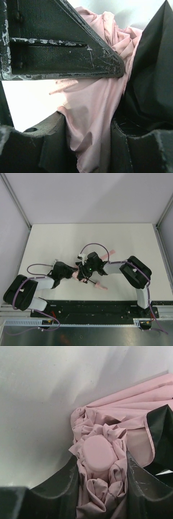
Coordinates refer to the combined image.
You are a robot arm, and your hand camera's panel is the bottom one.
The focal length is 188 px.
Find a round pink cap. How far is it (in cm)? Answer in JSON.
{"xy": [96, 454], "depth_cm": 11.6}
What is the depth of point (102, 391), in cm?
15.6
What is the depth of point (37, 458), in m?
0.128
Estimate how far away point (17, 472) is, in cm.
11.9
